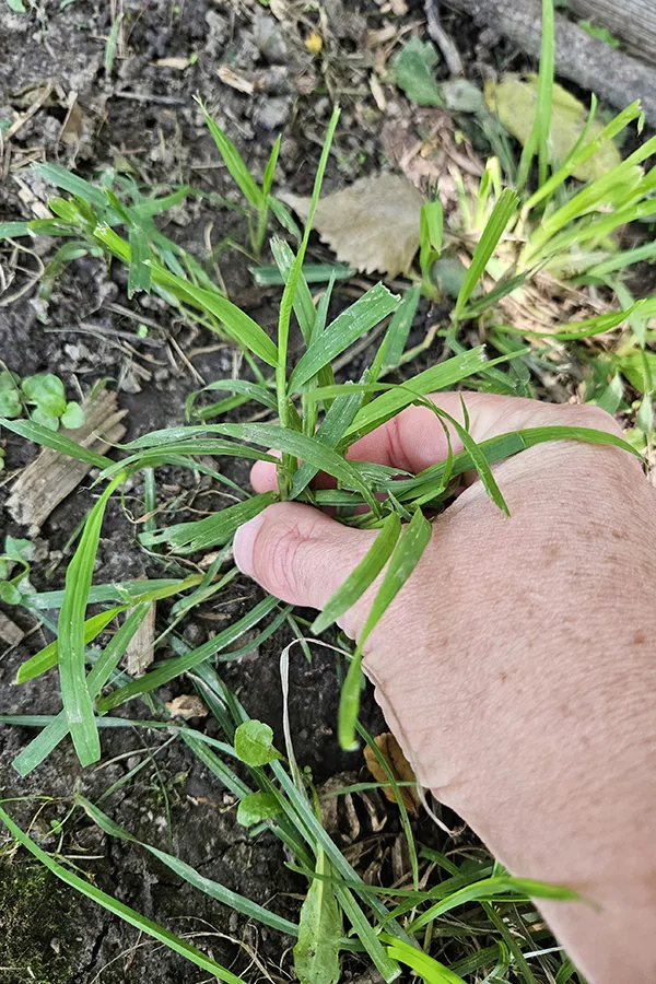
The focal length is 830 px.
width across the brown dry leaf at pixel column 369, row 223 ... 3.5 centimeters
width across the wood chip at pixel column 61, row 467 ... 1.5 centimeters
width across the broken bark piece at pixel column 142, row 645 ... 0.8 centimeters
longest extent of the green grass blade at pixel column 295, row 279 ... 7.6 centimeters
